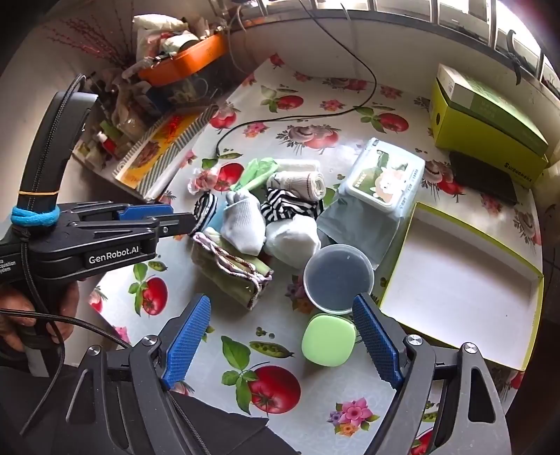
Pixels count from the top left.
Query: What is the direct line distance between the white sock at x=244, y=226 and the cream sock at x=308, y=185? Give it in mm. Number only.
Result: 96
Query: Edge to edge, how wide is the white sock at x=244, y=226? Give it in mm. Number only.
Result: 55
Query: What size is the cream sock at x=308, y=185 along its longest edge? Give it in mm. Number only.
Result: 82
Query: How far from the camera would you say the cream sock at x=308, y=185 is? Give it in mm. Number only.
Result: 269
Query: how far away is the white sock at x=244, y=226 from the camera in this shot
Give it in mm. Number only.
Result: 256
